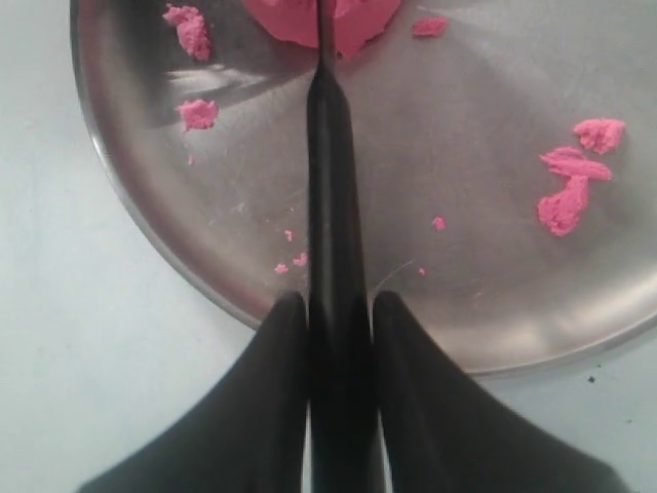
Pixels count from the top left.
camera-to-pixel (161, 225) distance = 181 millimeters
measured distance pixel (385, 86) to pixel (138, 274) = 117 millimeters
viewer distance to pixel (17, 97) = 204 millimeters
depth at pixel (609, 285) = 174 millimeters
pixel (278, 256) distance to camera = 183 millimeters
